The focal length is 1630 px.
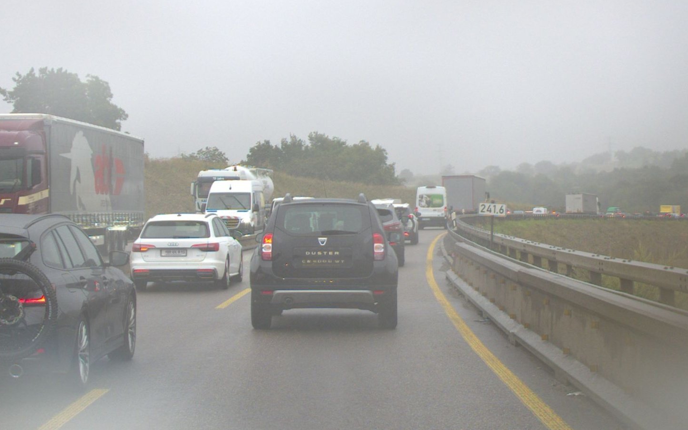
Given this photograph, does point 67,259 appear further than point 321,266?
No

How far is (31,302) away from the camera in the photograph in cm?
1107

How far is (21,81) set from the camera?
11095 mm

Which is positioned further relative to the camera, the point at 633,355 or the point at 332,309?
the point at 332,309

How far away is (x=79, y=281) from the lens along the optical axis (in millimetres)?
11231

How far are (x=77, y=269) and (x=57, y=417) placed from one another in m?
1.04

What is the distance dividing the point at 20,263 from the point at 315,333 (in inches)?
325

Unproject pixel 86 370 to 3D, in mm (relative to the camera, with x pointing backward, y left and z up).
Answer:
(-11067, 1757, -1057)

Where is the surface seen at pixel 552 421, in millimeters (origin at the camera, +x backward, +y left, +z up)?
(-11450, -1464, -1444)

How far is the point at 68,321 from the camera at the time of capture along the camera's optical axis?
11264 millimetres

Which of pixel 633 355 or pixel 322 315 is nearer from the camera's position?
pixel 633 355

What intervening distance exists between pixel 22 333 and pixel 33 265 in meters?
0.49

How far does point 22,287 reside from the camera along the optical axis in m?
11.2

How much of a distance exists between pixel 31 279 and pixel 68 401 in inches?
34.5

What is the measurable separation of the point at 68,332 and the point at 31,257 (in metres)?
0.63

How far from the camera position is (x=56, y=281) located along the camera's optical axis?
11.2 m

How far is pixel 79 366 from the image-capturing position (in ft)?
36.8

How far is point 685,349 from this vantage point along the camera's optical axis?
919cm

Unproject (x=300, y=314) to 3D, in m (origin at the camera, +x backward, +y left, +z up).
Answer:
(-19.05, 0.51, -1.16)

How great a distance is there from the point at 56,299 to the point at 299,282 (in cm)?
804

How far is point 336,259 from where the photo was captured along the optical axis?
18.9 metres
